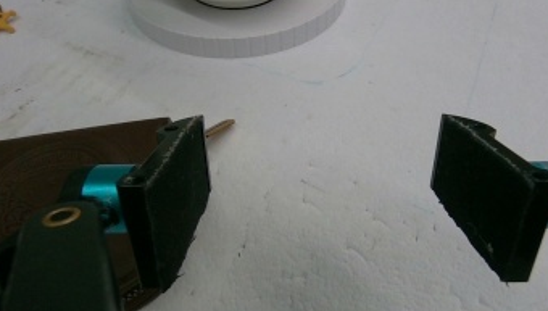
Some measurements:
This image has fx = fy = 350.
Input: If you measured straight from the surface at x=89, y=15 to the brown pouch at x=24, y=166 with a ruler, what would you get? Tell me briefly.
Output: Estimated: 16.1 centimetres.
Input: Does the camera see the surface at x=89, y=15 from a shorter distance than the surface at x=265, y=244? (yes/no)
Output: no
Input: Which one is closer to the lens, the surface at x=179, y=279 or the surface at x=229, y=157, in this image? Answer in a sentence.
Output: The surface at x=179, y=279 is closer to the camera.
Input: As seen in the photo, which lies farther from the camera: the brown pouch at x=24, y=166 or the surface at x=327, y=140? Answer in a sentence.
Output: The surface at x=327, y=140 is deeper.
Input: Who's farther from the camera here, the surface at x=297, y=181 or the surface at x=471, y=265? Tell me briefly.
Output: The surface at x=297, y=181.
